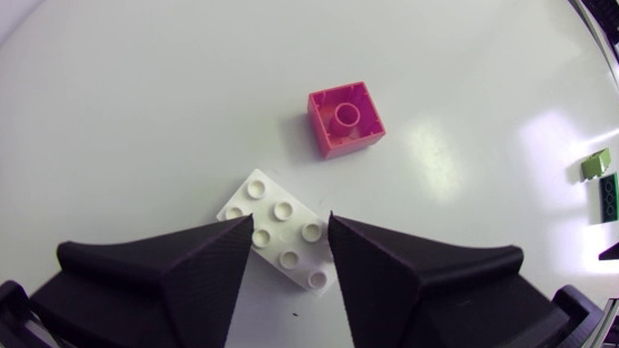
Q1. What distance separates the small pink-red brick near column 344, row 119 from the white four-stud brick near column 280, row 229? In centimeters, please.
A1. About 6.4 centimeters apart.

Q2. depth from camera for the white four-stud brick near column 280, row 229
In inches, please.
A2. Maybe 4.7 inches.

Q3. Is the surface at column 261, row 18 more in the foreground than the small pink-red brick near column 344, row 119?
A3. Nope

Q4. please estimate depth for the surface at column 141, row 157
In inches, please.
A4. Looks like 5.1 inches.

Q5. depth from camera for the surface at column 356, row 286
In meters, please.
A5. Roughly 0.080 meters from the viewpoint.

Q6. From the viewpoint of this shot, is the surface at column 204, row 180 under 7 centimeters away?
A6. Nope

